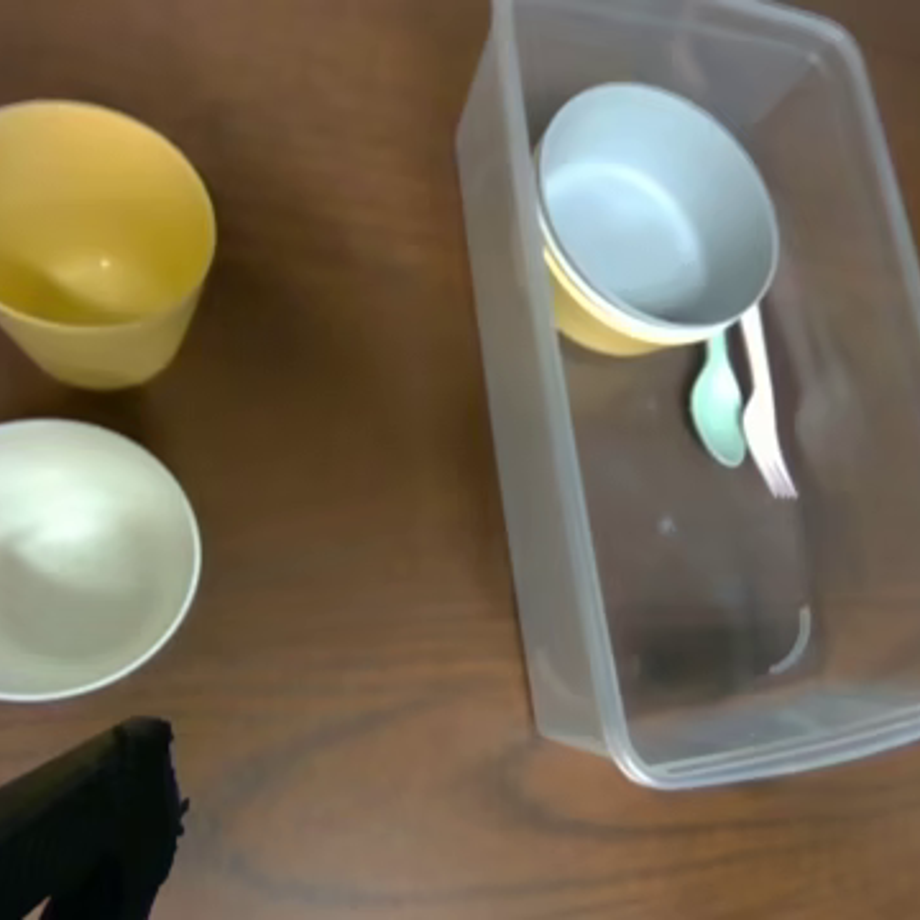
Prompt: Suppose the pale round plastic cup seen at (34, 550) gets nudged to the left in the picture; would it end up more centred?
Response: no

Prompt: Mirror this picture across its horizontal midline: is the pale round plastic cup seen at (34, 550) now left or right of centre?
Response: left

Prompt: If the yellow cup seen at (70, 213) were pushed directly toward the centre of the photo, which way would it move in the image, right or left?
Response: right

